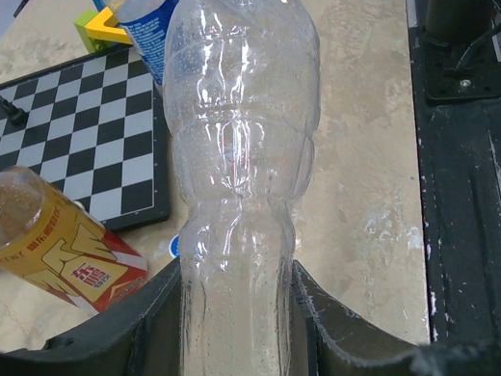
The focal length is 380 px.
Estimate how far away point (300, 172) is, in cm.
12.3
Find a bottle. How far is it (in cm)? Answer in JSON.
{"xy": [18, 223], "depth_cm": 23.0}
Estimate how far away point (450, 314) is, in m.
0.277
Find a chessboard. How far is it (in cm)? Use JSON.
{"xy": [93, 133], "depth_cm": 44.9}
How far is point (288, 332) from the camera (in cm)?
10.8
